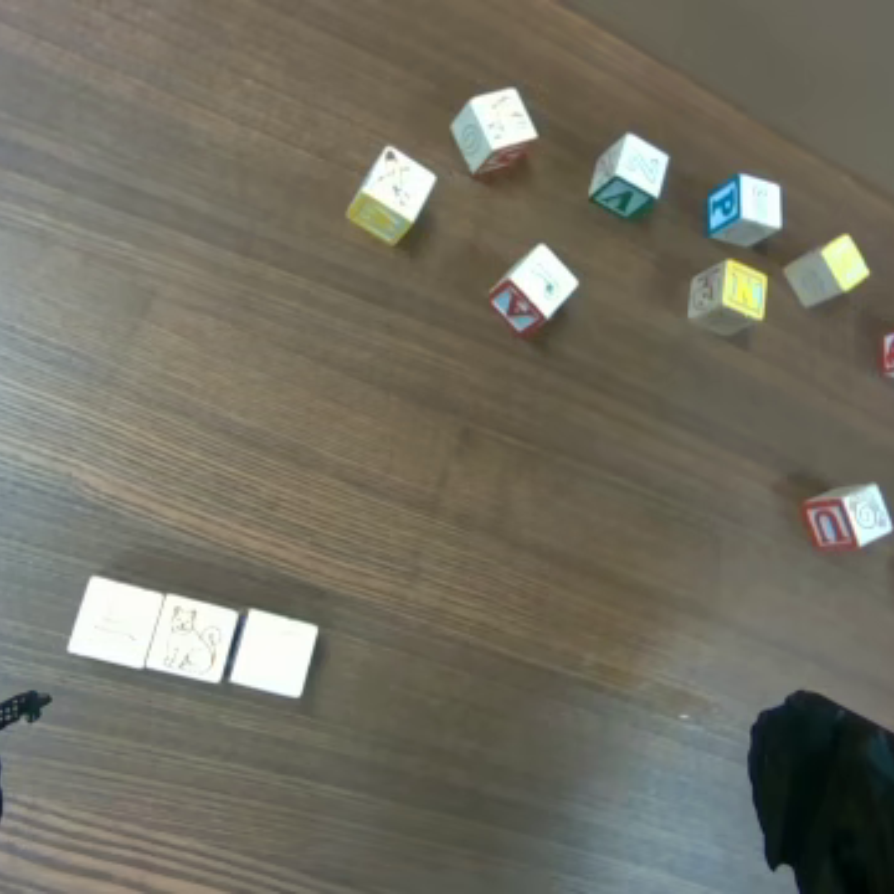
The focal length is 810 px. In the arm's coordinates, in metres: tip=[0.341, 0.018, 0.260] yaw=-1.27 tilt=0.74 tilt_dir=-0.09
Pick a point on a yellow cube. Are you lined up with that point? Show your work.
Yellow cube: pixel (728, 286)
Going straight down, the gripper lands at: (190, 657)
Offset right in the picture ~ 0.283 m
Offset up in the picture ~ 0.201 m
Picture right, in the arm's axes = (cos(yaw), sin(yaw)) = (cos(-1.27), sin(-1.27)) = (0.296, -0.955)
Picture up, in the arm's axes = (-sin(yaw), cos(yaw)) = (0.955, 0.296)
Move = offset right * picture right + offset up * picture up = 0.283 * (0.296, -0.955) + 0.201 * (0.955, 0.296) = (0.276, -0.211) m
Target = tip + move = (0.341, 0.018) + (0.276, -0.211) = (0.617, -0.193) m
Distance to move = sqrt(0.276**2 + (-0.211)**2) = 0.347 m
Lined up (within 0.02 m)? 0.347 >= 0.02, so no
